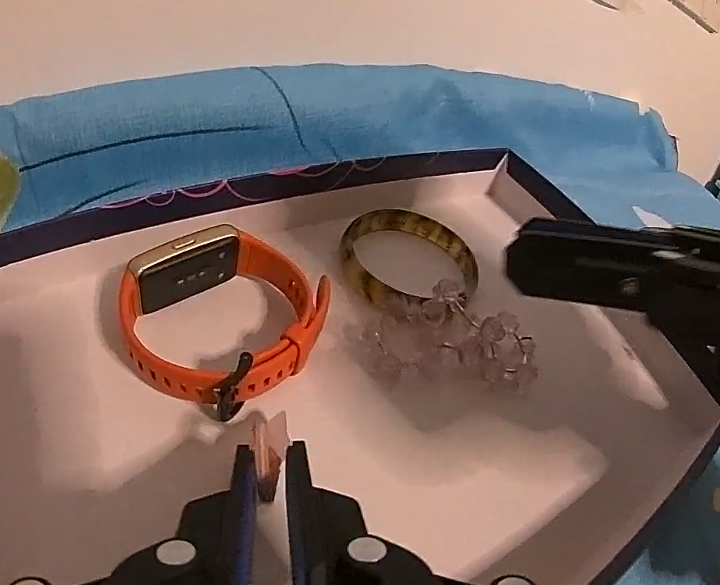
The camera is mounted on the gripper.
Looking at this photo, what's the depth of pixel (x=187, y=403) in centimetres?
about 14.0 cm
For this image, determine the depth of pixel (x=288, y=144). [centimetres]
about 25.7 cm
quick q: pixel (x=522, y=351) under 40 cm from the cam?
yes
How far is pixel (x=235, y=305) from me, looking through this camera in centimetres?
about 17.1 cm
